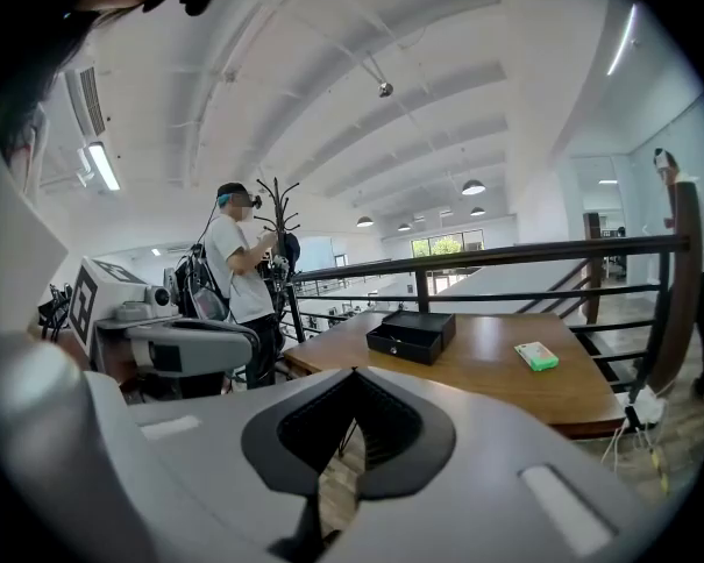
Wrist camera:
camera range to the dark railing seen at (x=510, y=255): 2.0 feet
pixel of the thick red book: thick red book not visible
